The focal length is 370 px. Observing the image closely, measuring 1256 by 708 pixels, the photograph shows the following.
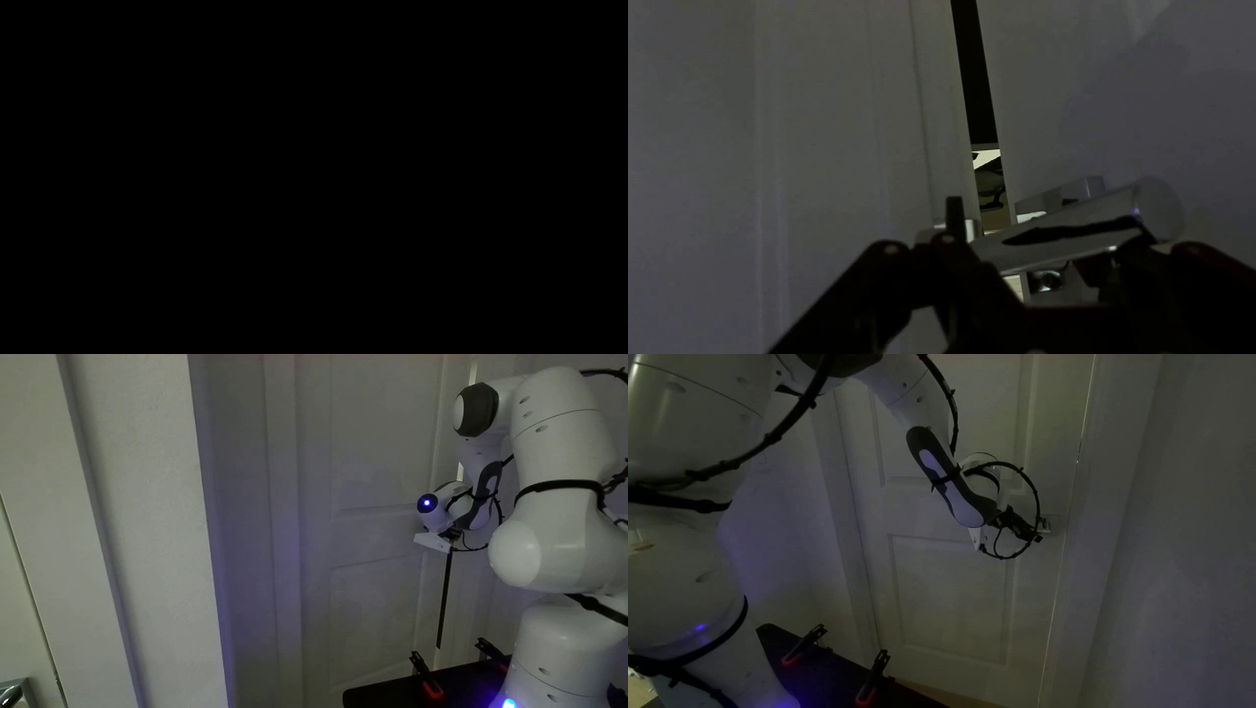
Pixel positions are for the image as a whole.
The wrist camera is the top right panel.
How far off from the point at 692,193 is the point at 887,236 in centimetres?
10.9

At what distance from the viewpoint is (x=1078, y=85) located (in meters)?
0.229

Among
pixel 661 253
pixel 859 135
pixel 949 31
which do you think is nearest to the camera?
pixel 661 253

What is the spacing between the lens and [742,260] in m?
0.203

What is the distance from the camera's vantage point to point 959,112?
0.952 ft

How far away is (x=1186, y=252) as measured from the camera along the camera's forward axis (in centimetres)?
11.6

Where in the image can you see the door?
(1122,96)

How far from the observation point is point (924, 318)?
0.740ft

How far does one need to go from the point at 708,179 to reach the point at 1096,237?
201 mm

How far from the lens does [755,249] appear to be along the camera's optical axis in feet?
0.676

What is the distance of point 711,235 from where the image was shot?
202 mm

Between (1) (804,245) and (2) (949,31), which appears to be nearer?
(1) (804,245)

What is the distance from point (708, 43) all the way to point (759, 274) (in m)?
0.143

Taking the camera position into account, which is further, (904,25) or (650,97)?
(904,25)

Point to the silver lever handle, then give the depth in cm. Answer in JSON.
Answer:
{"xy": [1086, 212], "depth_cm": 13.4}

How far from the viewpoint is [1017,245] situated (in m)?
0.160

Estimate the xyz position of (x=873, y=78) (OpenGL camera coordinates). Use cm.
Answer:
(-4.7, 6.7, -25.3)

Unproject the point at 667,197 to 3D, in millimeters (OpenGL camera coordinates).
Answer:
(-148, -11, -200)

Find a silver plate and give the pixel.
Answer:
(972, 228)
